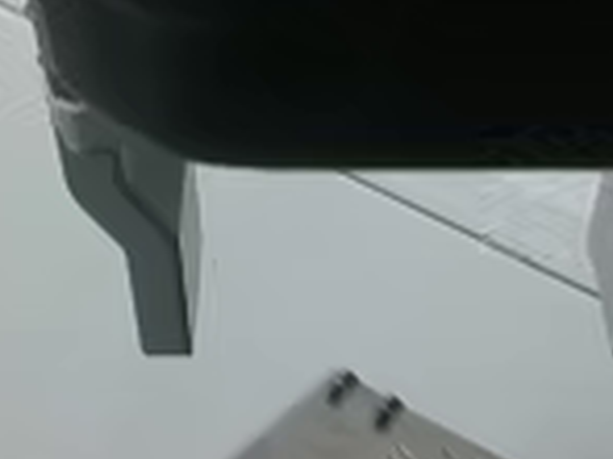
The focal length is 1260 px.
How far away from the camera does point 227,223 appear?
1.24m

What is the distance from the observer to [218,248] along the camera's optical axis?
4.089ft

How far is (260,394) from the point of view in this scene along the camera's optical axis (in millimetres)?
1257

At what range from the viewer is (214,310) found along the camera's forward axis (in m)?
1.26

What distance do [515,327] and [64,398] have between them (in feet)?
1.58

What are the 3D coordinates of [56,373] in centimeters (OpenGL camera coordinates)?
(-26.2, -15.1, -132.5)

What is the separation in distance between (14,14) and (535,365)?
2.037 feet

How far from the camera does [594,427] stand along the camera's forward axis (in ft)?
3.81

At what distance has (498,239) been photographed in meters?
1.17

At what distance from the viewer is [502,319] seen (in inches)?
46.13

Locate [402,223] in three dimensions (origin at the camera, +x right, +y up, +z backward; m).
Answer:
(0.090, 0.006, -1.188)

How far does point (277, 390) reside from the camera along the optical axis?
4.104 ft

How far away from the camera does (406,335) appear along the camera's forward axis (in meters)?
1.20

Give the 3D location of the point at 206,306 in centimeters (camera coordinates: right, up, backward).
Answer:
(-10.0, -7.7, -126.0)
